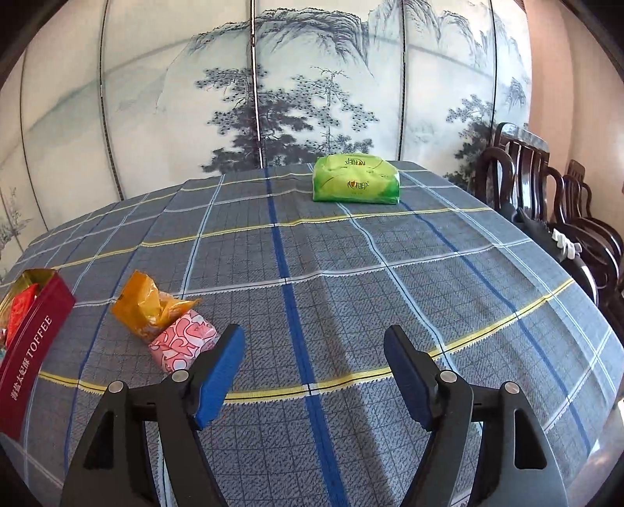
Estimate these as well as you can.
Operator: Tell me if the green tissue pack at pixel (357, 179) is farther away than the pink patterned packet at pixel (183, 343). Reply YES or NO.
Robot: YES
Operator: What is the distance between the camera and the table at pixel (429, 296)?
Robot: 204 mm
Operator: Of the surface at (454, 100) and the orange bag at pixel (149, 308), which is a longer way from the camera?
Robot: the surface at (454, 100)
Operator: Which object, the surface at (330, 107) or the surface at (388, 465), has more distance to the camera?
Robot: the surface at (330, 107)
Operator: the surface at (399, 366) vs the surface at (347, 120), which is further away
Robot: the surface at (347, 120)
Operator: Need depth of the surface at (206, 167) from the camera.
Robot: 628 mm
Operator: Distance between the table at pixel (429, 296) and the green tissue pack at pixel (357, 179) please
Robot: 211 mm
